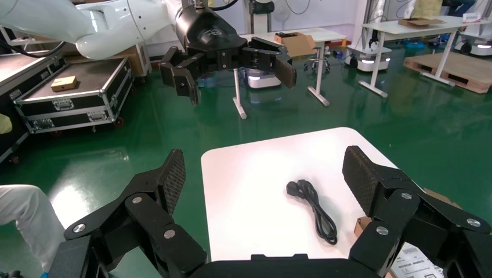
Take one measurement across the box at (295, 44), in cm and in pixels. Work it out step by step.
True size ≈ 20.9 cm
Edges: (294, 32), (296, 55)
Size in pixels = √((296 - 294)² + (55 - 32)²) = 23 px
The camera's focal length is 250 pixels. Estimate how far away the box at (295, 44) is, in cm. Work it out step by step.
Distance from the camera = focal length · true size / size in pixels = 250 · 20.9 / 23 = 227.2 cm
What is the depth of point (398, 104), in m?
2.71
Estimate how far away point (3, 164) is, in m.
2.05
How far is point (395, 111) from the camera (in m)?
2.58
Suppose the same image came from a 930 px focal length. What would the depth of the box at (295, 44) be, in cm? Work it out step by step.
Distance from the camera = focal length · true size / size in pixels = 930 · 20.9 / 23 = 845.1 cm
